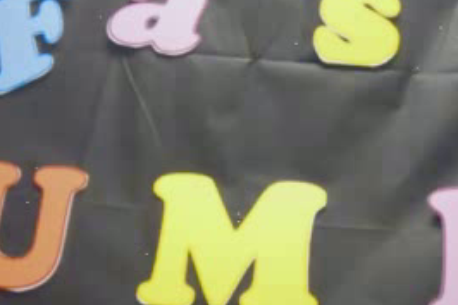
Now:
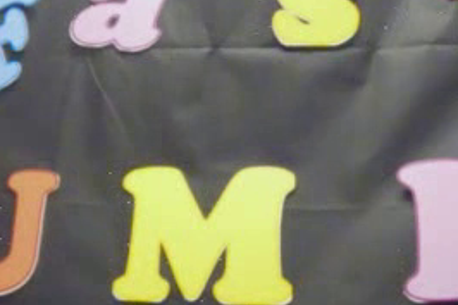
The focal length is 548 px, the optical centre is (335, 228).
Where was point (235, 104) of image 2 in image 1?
[270, 116]
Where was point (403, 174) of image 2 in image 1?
[434, 200]
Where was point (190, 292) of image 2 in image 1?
[216, 300]
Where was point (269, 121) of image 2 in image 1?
[304, 136]
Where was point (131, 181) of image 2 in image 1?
[161, 186]
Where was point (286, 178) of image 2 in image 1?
[318, 194]
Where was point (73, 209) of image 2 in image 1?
[100, 209]
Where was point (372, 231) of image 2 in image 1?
[399, 253]
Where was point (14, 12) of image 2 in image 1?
[49, 4]
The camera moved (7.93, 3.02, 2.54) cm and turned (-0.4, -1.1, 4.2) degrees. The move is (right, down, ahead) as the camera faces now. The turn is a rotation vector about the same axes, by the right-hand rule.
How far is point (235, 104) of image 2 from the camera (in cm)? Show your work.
Same point in image 1: (270, 116)
Lens distortion: too large to triangulate
Estimated depth ≈ 112.6 cm
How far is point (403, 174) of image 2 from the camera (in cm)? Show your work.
Same point in image 1: (434, 200)
Lens distortion: too large to triangulate
Estimated depth ≈ 105.8 cm
